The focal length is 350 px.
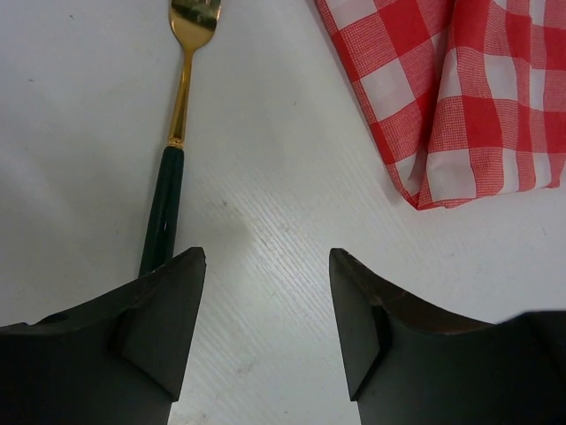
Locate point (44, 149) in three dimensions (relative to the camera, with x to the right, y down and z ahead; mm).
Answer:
(-106, -30, 151)

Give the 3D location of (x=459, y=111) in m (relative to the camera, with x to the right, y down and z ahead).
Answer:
(0.107, -0.065, 0.212)

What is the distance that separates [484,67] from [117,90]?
8.73 inches

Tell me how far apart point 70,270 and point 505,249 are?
0.991 ft

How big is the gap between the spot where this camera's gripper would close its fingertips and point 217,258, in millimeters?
48

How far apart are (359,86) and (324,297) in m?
0.131

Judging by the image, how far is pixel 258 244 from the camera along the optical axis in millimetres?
195

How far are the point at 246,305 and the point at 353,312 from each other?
98 millimetres

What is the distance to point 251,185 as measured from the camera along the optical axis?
191mm

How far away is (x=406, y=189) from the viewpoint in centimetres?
22.7

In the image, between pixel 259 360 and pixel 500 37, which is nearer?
pixel 259 360

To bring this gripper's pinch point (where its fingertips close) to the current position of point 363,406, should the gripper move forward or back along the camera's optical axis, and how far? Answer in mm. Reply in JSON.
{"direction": "back", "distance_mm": 52}

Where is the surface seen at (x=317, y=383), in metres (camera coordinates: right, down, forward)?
(0.020, 0.104, 0.215)

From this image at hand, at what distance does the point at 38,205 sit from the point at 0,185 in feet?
0.052

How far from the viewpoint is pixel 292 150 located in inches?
7.85

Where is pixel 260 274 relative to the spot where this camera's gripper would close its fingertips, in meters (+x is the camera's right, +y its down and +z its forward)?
(-0.008, 0.016, 0.047)

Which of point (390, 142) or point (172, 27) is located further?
point (390, 142)

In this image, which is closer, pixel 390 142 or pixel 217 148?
pixel 217 148

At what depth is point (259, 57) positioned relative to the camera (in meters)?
0.188

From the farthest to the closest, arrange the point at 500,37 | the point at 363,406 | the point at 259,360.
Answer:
the point at 500,37 → the point at 259,360 → the point at 363,406

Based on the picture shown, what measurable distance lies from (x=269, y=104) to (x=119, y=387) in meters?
0.158

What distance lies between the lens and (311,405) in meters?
0.215

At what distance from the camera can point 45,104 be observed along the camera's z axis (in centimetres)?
15.0

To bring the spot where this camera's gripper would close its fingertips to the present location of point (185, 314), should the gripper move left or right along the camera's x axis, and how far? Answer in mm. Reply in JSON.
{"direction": "left", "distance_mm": 29}

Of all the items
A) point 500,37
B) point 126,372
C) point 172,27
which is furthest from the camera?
point 500,37

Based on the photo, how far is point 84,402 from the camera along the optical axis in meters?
0.063

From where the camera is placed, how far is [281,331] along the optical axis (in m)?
0.204
